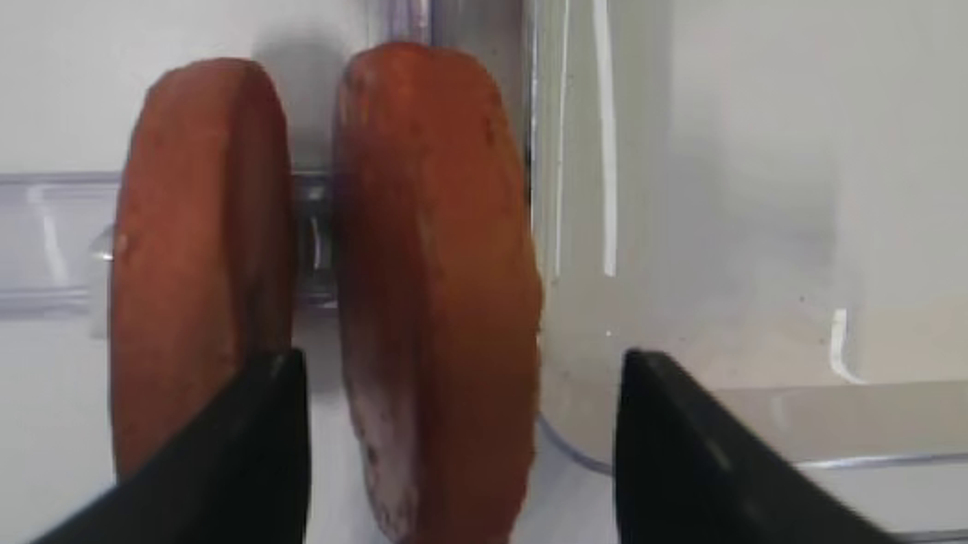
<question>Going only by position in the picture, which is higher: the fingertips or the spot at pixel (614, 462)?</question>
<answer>The fingertips</answer>
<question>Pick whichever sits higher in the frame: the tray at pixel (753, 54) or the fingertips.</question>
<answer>The tray at pixel (753, 54)</answer>
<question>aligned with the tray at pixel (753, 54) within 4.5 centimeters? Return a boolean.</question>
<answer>False</answer>
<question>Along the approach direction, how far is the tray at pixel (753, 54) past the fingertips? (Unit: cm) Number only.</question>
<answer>11.3</answer>
